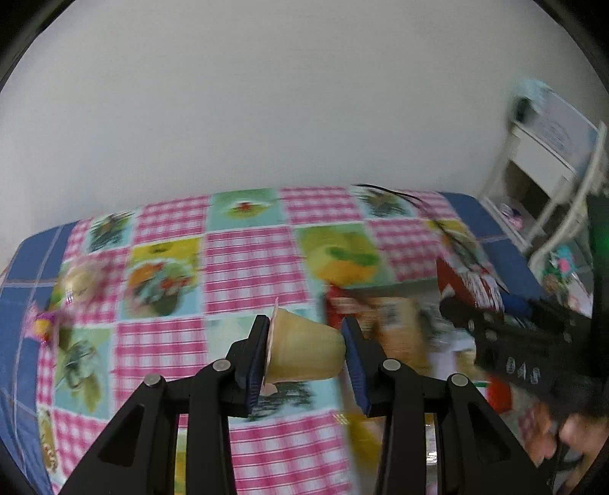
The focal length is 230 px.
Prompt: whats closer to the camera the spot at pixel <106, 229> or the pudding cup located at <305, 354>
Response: The pudding cup located at <305, 354>.

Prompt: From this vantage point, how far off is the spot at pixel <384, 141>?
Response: Roughly 391 mm.

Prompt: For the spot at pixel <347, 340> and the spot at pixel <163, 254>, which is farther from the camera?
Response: The spot at pixel <163, 254>.

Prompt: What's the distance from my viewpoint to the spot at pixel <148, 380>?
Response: Roughly 62 mm.

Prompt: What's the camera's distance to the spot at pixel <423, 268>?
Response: Roughly 321 mm.

